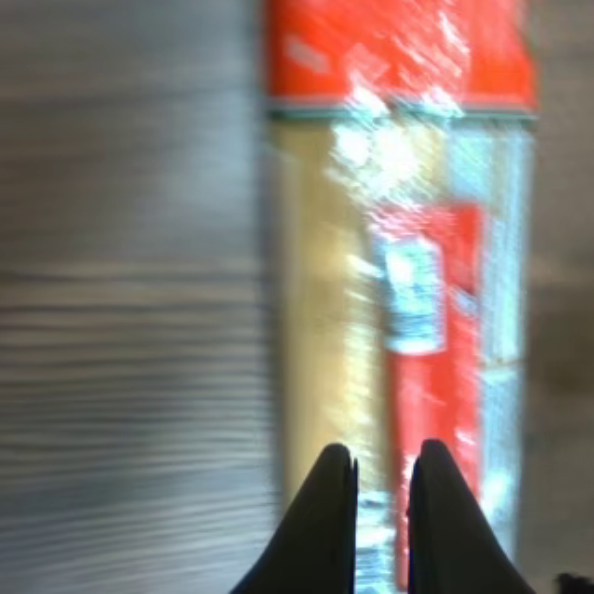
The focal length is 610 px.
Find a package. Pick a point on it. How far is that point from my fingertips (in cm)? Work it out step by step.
Where the fingertips would meet: pixel (368, 475), depth ≈ 9.5 cm
Package: pixel (395, 0), depth ≈ 16.4 cm
Ahead = object depth - fingertip depth = 16.4 - 9.5 = 6.9 cm
Right of the fingertips ≈ 0.7 cm
Down from the fingertips ≈ -10.4 cm
Straight-line distance = sqrt(ahead^2 + right^2 + down^2) = sqrt(6.9^2 + 0.7^2 + (-10.4)^2) = 12.5 cm
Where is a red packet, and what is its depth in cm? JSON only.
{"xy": [429, 233], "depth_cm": 17.4}
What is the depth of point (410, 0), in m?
0.17
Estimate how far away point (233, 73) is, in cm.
18.6
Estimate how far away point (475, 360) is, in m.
0.19
